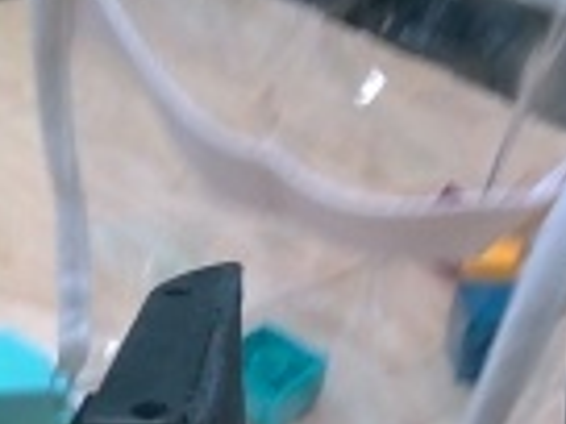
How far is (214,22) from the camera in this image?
0.759 feet

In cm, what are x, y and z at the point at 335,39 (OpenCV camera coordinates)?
(1.4, -4.3, 23.2)

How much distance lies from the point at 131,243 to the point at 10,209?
14.8cm

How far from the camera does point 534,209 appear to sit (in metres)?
0.18

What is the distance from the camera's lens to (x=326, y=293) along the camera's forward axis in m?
0.41

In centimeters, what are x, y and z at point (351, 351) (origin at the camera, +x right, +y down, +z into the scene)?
(3.0, 5.9, 38.1)

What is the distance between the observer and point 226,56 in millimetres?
236

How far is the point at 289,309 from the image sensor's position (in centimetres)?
40.0

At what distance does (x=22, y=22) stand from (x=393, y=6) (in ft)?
1.51

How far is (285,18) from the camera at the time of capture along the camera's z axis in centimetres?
22.8

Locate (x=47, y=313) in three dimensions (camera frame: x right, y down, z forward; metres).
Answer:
(-0.099, 0.043, 0.386)

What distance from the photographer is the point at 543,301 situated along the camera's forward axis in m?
0.17

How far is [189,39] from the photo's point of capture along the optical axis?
0.774 feet

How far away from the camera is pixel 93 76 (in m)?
0.27
